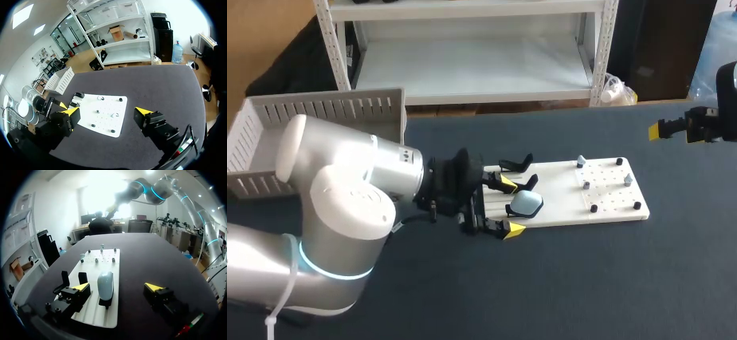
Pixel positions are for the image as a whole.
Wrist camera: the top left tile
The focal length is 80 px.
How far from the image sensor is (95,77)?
0.455 meters

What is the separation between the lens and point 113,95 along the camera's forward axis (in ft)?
1.047

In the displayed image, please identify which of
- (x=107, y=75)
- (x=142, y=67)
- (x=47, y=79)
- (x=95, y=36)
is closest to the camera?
(x=142, y=67)

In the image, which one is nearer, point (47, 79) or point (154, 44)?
point (154, 44)

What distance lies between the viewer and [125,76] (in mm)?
365

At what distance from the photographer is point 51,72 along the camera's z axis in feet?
10.427

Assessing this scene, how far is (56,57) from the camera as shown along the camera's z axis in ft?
12.568

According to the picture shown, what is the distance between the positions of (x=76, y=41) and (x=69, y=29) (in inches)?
34.37

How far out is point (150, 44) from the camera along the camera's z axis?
3.345 ft

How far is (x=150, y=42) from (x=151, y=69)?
1004 mm

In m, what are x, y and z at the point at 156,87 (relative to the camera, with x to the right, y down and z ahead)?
(0.192, 0.018, 0.262)

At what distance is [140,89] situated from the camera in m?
0.286

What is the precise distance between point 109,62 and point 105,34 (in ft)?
2.325

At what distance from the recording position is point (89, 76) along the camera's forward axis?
48.2cm

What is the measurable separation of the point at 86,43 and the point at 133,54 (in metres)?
3.021

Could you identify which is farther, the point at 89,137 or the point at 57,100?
the point at 57,100

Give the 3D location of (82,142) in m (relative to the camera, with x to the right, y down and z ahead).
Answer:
(-0.109, 0.244, 0.216)

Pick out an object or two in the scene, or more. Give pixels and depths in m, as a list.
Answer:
- board (106, 122): 0.242 m
